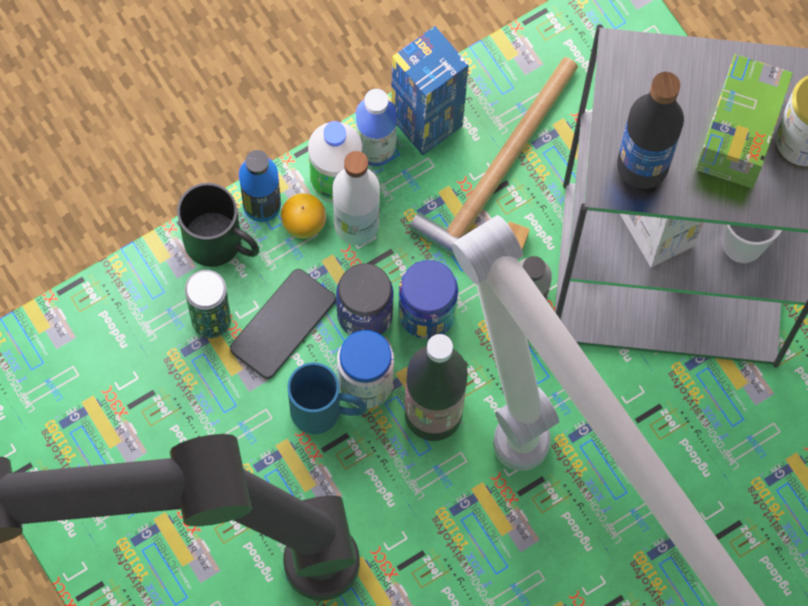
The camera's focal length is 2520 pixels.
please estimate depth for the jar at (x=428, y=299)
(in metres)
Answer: 3.24
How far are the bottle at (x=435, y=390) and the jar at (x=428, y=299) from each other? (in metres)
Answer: 0.18
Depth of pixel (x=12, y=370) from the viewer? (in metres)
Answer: 3.32
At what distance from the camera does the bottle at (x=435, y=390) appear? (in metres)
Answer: 3.10
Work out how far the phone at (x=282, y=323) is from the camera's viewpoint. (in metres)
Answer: 3.34
